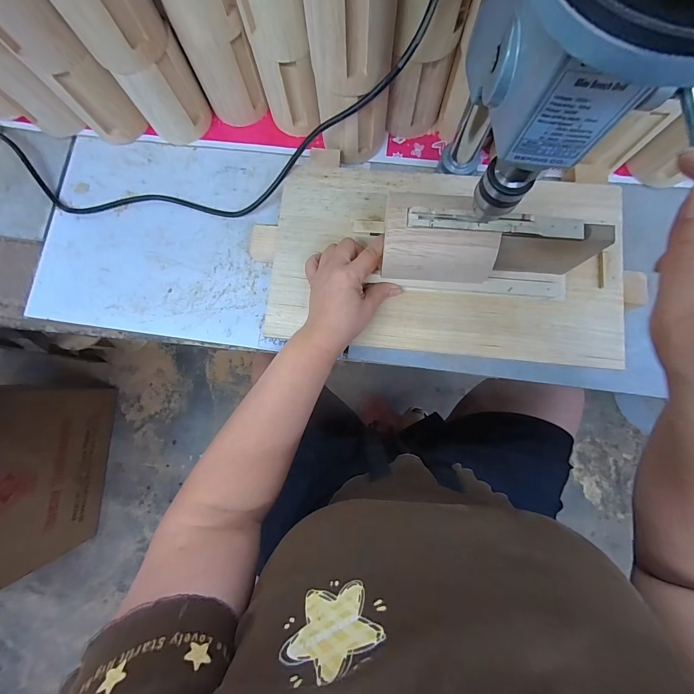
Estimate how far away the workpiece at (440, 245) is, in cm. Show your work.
Opposite edges: (384, 238), (501, 238)
Physical span ~ 10.7 cm
Apparent span = 501 - 384 = 117 px
Focal length ~ 320 px
Depth = focal length * physical span / apparent span = 320 * 10.7 / 117 = 29.3 cm
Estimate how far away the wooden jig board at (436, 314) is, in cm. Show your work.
Opposite edges: (272, 257), (624, 282)
Physical span ~ 39.2 cm
Apparent span = sqrt((624 - 272)**2 + (282 - 257)**2) = 353 px
Depth = focal length * physical span / apparent span = 320 * 39.2 / 353 = 35.5 cm
